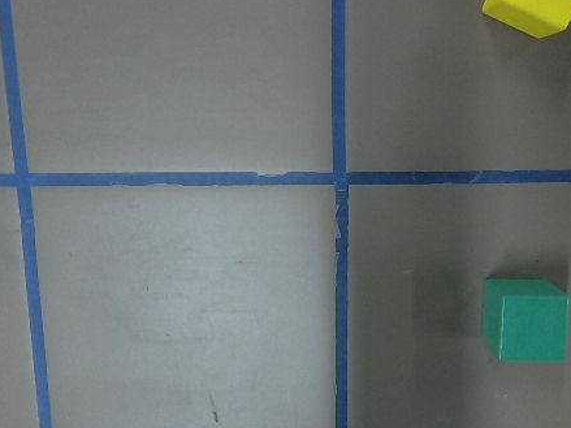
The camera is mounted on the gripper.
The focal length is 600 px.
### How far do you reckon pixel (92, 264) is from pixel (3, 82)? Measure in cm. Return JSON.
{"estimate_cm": 14.7}

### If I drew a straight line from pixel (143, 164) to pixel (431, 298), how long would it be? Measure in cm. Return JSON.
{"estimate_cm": 24.3}

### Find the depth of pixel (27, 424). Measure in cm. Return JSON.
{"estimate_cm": 50.1}

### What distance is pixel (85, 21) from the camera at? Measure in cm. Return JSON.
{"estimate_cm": 44.9}

